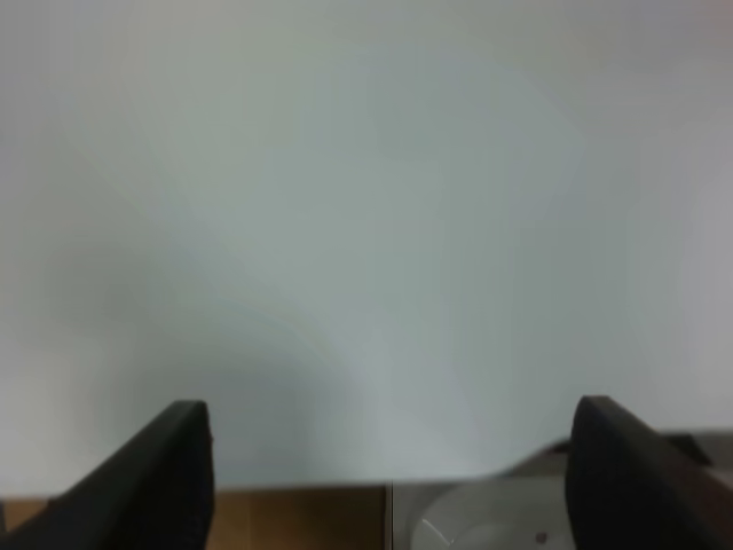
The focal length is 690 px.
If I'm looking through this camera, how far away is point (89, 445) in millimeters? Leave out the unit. 345
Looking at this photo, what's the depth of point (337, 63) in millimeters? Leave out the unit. 314
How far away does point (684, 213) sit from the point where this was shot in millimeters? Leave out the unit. 342
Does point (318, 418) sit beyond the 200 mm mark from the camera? yep
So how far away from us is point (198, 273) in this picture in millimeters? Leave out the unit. 329
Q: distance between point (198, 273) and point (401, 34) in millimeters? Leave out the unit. 143
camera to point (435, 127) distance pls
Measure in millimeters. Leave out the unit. 324
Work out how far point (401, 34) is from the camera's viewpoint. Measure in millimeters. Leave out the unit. 313
